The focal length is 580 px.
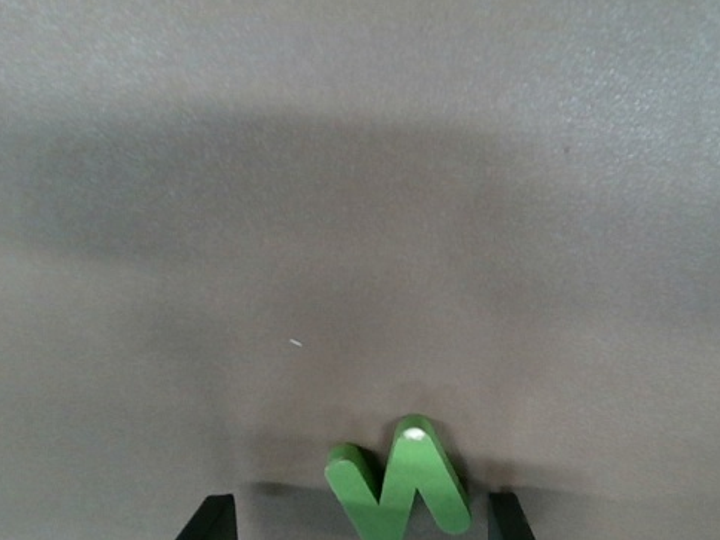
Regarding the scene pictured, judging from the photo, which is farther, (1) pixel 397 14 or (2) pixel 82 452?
(2) pixel 82 452

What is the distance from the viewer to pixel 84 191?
5.82 inches

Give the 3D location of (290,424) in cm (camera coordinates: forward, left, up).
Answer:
(15.3, 1.8, -4.1)

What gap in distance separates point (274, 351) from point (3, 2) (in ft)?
0.335

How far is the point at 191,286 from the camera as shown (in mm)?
149

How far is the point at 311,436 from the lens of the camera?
153mm

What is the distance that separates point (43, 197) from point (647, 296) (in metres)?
0.150

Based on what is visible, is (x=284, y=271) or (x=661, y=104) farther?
(x=284, y=271)

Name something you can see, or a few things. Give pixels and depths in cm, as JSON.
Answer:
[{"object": "green letter", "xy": [399, 485], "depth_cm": 14.4}]

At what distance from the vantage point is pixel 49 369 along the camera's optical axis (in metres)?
0.160

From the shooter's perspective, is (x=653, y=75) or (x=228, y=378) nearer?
(x=653, y=75)

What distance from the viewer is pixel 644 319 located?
13.3cm

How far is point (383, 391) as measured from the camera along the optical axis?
0.147m

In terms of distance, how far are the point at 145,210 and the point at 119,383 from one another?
4.8 centimetres

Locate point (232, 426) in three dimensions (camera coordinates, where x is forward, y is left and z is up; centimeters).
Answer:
(15.5, 3.4, -4.2)

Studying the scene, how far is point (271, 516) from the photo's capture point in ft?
0.524

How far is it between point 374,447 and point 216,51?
0.104 metres

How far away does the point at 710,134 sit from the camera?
124 millimetres
